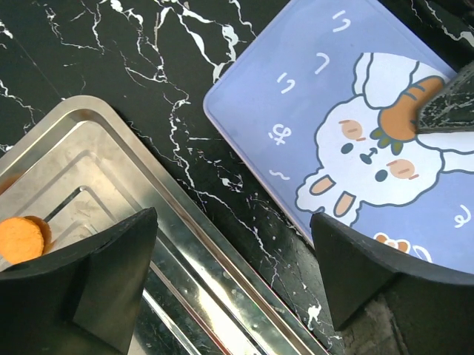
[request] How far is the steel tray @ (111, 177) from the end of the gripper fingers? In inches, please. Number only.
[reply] 6.1
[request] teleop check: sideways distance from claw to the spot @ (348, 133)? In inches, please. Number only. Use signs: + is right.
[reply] 2.6
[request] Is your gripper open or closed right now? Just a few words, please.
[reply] It is open.
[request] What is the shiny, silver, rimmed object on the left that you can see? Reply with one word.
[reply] Tray
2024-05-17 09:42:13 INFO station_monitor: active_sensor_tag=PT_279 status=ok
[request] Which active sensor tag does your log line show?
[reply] The active sensor tag is PT_279.
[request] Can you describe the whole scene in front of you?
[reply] I'm looking down at a black marble-patterned surface with white veins. A shiny metal tray holding a round orange item is on the left, and a light blue mat with a cartoon white bunny and a carrot is on the right. My two dark gripper fingers are at the bottom of the view, and part of a dark object sits over the mat's right side.
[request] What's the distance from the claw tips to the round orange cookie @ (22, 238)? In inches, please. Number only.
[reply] 8.5
